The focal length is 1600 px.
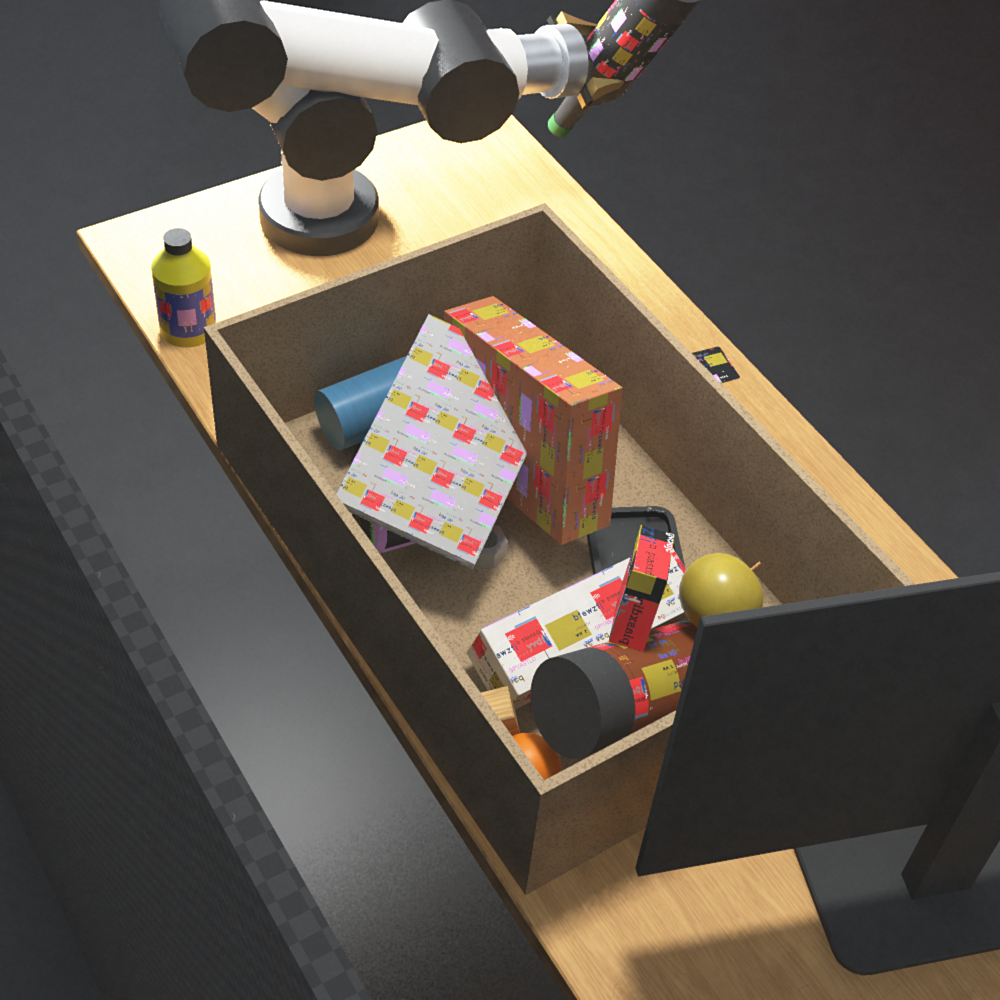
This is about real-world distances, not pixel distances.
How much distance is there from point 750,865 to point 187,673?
1377mm

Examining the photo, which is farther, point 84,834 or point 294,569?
point 294,569

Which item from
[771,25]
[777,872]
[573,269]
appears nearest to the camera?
[777,872]

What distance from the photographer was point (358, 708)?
8.377ft

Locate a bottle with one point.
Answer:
(183, 290)

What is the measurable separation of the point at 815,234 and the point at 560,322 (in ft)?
5.79

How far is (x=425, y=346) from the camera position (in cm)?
156.6

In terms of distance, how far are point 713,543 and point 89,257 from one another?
0.82m

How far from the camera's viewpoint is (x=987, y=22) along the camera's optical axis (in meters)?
3.96

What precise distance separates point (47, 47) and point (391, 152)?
195.1 cm

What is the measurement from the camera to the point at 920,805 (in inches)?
51.34

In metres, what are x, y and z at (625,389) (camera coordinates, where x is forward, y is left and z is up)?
(1.699, -0.133, 0.117)

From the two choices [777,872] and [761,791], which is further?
[777,872]

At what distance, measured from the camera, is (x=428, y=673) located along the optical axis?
1370 millimetres

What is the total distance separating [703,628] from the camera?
3.379 feet

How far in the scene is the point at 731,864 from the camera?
1.41 m

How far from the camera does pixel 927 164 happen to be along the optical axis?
11.700 feet

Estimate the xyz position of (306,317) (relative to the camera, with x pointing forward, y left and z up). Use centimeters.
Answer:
(161.7, 19.5, 18.4)
